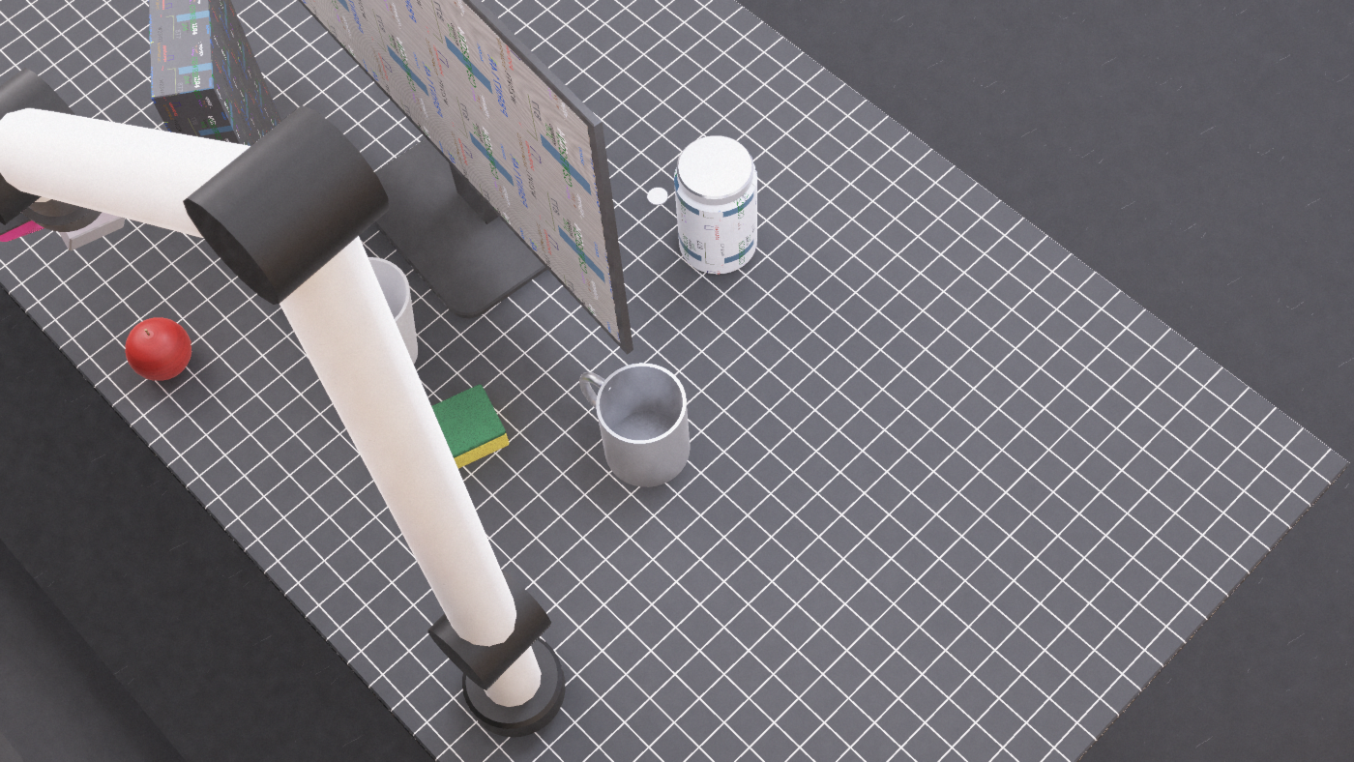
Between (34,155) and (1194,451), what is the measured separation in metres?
1.098

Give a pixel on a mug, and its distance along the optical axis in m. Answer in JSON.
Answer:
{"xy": [641, 417], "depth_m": 1.623}

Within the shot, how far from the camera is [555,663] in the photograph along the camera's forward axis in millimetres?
1475

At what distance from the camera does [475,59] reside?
1375 mm

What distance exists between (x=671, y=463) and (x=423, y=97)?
17.02 inches

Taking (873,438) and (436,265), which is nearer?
(873,438)

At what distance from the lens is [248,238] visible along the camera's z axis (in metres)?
0.788

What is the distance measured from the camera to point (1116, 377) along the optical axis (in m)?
1.625

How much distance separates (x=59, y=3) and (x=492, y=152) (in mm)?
731

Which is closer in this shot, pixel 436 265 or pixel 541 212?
pixel 541 212

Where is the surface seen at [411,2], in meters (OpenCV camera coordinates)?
(-0.233, -0.332, 1.427)

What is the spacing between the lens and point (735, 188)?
1582mm

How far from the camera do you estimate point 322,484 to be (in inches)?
63.29

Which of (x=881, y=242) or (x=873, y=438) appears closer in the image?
(x=873, y=438)

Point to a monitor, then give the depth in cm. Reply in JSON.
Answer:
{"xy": [491, 156], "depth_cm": 151.6}

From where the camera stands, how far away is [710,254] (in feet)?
5.458

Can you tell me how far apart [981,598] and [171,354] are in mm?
831

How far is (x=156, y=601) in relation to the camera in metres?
2.356

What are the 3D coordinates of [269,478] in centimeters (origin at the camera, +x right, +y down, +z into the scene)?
(-40.4, 9.6, 161.4)
